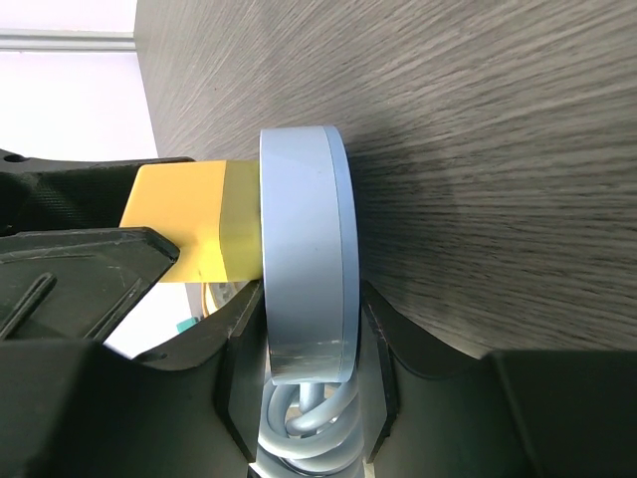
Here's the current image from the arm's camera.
Q: Distance, please: fingertips to the yellow plug block located at (x=202, y=204).
A: 2.0 inches
